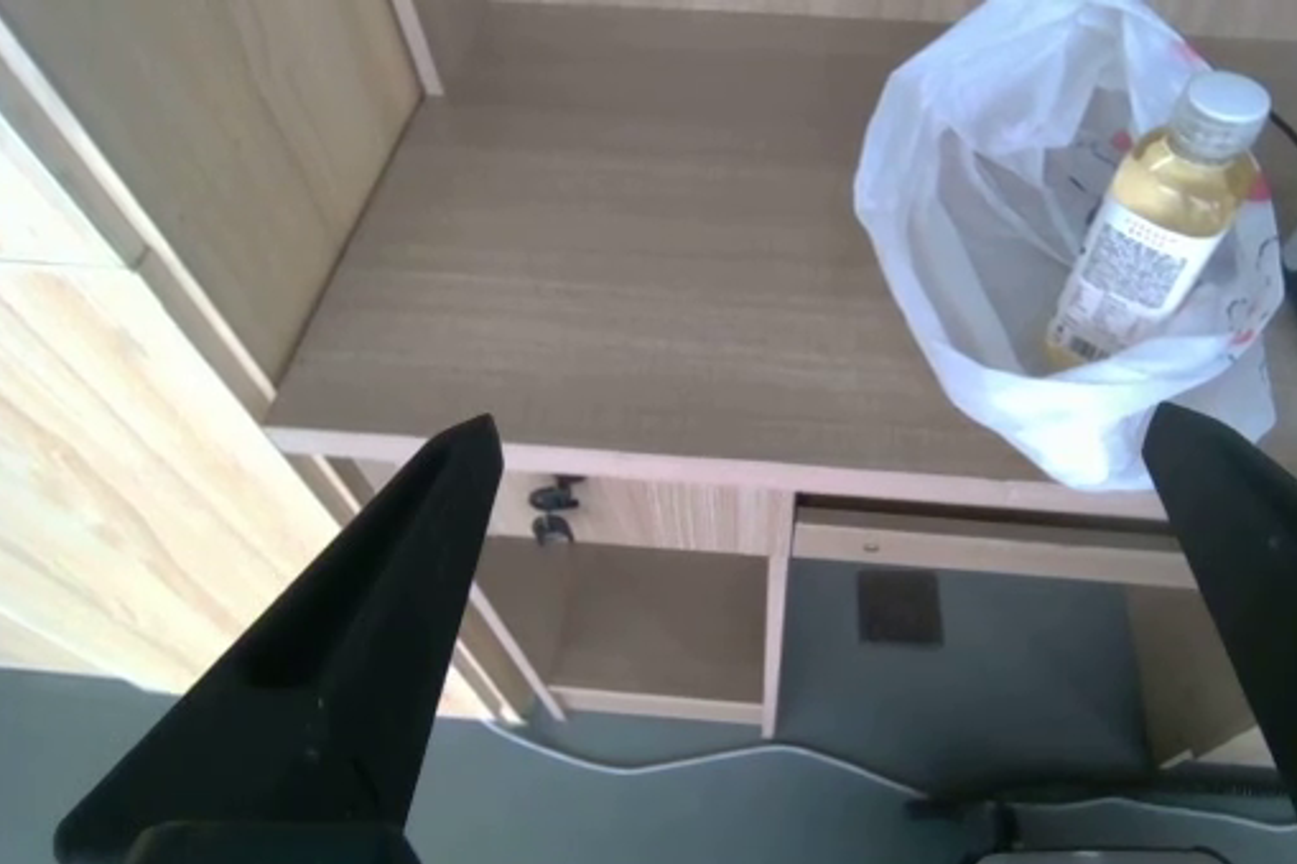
1. How far does the bag lie from the point of view of this shot? A rough figure will do.
0.59 m
2. what depth is the cap at
A rough figure will do.
0.38 m
3. would the cap be more than 0.02 m across
yep
4. How far are the cap at (1219, 113) and the bottle at (1186, 174) from each other? A rough figure will do.
0.03 m
